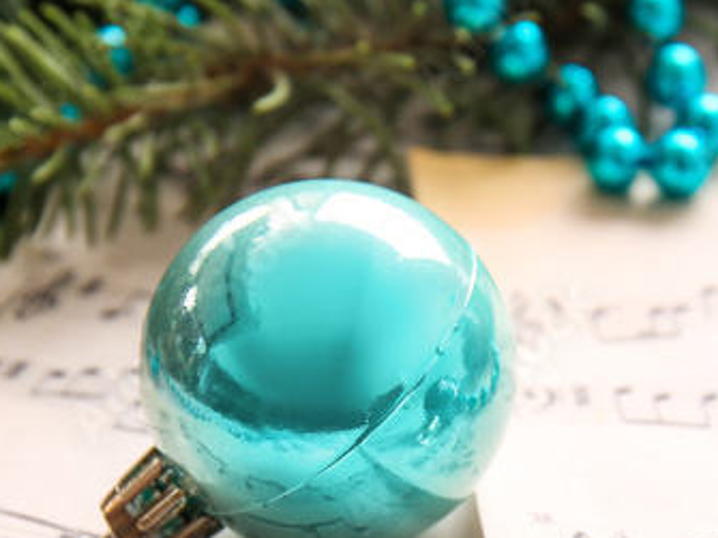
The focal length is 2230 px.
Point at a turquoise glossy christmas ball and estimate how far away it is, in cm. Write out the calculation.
Pixel: (326, 369)
Edges: (219, 215), (438, 519)
Apparent size = √((438 − 219)² + (519 − 215)²) = 375 px
Actual size ≈ 4.4 cm
Depth = focal length × actual size ÷ apparent size = 2230 × 4.4 ÷ 375 = 26.2 cm
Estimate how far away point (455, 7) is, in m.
0.337
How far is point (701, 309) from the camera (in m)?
0.327
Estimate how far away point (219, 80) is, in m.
0.333
